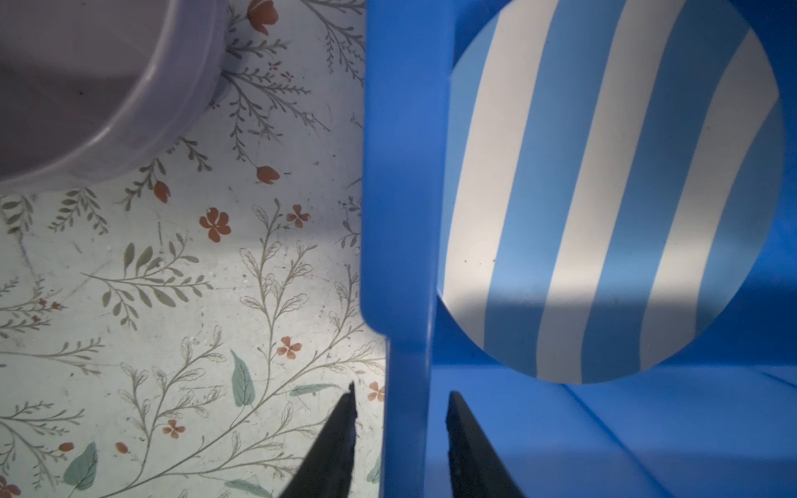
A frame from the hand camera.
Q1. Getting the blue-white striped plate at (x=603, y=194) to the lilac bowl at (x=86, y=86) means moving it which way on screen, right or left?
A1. left

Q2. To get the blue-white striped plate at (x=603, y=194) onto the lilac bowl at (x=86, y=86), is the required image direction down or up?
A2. up

